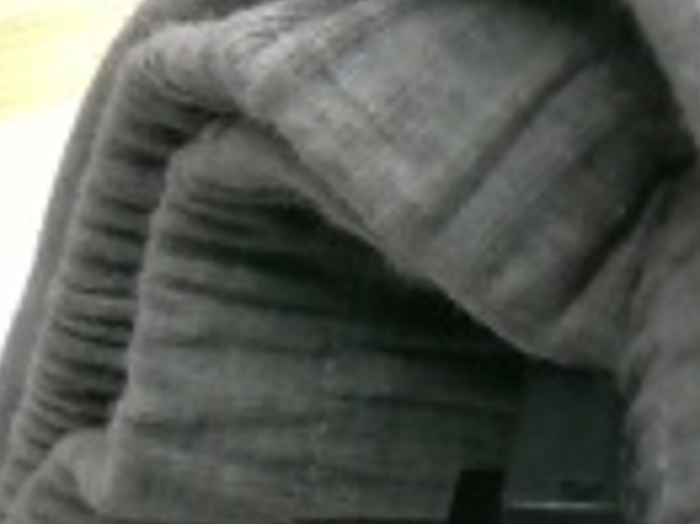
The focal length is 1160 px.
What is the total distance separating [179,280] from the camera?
0.374 ft

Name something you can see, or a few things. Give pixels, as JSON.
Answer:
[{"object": "cloth", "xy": [643, 366]}]

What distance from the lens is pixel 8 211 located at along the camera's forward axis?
12.72 inches

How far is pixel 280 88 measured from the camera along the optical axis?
9.1 cm

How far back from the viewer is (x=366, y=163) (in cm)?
8.8

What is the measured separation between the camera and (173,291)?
11.5cm

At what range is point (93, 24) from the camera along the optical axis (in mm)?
419
